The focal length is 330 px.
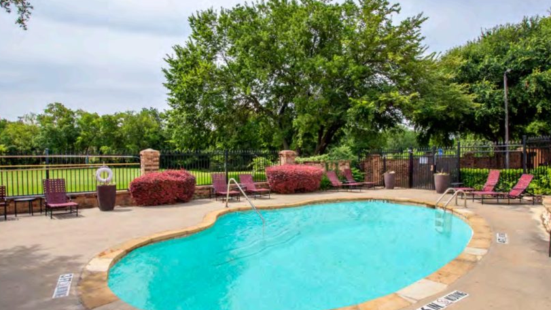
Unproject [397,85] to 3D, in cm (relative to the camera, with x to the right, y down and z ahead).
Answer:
(718, -410, 1937)

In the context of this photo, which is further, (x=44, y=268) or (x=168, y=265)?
(x=168, y=265)

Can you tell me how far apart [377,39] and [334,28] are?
280cm

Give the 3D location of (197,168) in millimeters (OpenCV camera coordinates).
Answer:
(-3068, 521, 13168)

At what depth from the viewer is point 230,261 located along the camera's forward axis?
631cm

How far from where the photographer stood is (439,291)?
387 centimetres

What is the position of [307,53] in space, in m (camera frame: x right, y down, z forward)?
(2.00, -6.30, 20.58)

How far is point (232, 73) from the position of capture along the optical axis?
841 inches

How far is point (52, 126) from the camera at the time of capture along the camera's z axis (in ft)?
139

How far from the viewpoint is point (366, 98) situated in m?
18.1

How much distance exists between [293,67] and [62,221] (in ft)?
49.5

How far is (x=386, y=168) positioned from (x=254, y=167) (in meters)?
6.66

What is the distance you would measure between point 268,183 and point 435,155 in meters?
7.48

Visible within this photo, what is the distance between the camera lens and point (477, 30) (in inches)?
1007

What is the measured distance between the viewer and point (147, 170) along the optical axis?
11.7m

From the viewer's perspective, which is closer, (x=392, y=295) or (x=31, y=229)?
(x=392, y=295)

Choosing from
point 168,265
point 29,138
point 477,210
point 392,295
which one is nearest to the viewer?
point 392,295

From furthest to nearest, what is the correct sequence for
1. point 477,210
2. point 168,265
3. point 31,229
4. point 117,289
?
point 477,210
point 31,229
point 168,265
point 117,289

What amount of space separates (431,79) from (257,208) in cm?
1427

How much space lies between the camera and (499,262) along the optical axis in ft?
15.8

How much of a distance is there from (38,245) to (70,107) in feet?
169

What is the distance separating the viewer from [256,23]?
66.8 ft

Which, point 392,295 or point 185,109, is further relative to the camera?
point 185,109
